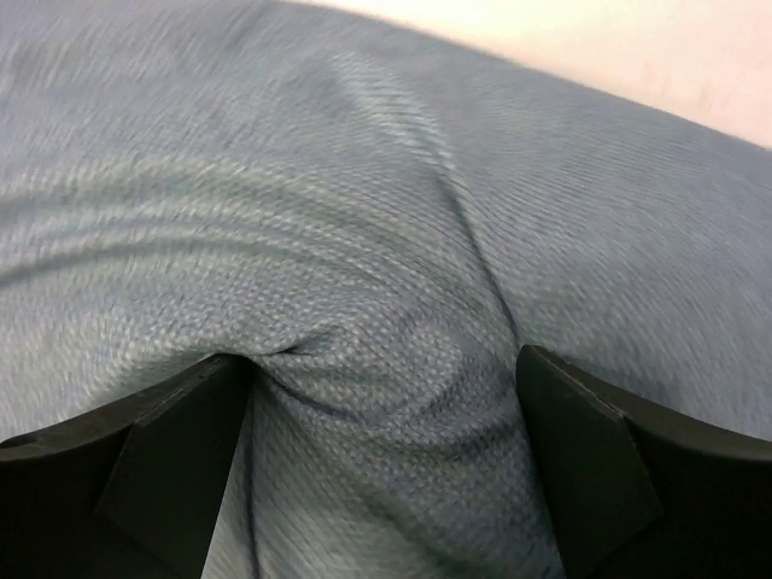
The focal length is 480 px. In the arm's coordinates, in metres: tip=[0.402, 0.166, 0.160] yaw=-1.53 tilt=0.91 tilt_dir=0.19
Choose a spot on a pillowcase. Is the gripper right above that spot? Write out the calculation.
Pillowcase: pixel (398, 374)
Going straight down, the gripper lands at: (374, 347)
Error right in the image ≈ 0.010 m
Error up in the image ≈ -0.006 m
Image right, in the arm's axes = (cos(yaw), sin(yaw)) = (cos(-1.53), sin(-1.53)) = (0.041, -0.999)
Image up, in the arm's axes = (-sin(yaw), cos(yaw)) = (0.999, 0.041)
Move = error right × image right + error up × image up = 0.010 × (0.041, -0.999) + (-0.006) × (0.999, 0.041) = (-0.006, -0.010) m
New position = tip + move = (0.402, 0.166) + (-0.006, -0.010) = (0.396, 0.156) m
Length of the move = √((-0.006)² + (-0.010)²) = 0.012 m
Lined up (within 0.02 m)? 0.012 < 0.02, so yes
